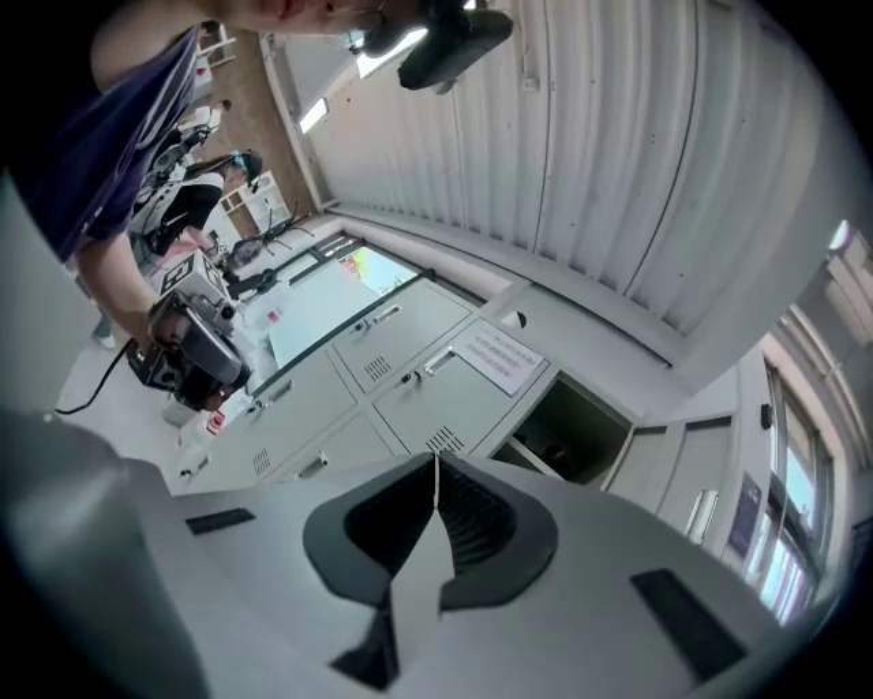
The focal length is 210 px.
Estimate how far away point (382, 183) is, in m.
2.298
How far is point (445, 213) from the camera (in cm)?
192.9
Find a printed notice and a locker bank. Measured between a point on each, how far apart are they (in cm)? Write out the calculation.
Printed notice: at (499, 357), depth ≈ 56.0 cm
Locker bank: at (396, 377), depth ≈ 56.3 cm
Difference across the image ≈ 29.4 cm
Depth difference = 56.3 − 56.0 = 0.3 cm
Total distance = √(difference across the image² + depth difference²) = √(29.4² + 0.3²) = 29.4 cm
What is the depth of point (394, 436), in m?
0.465
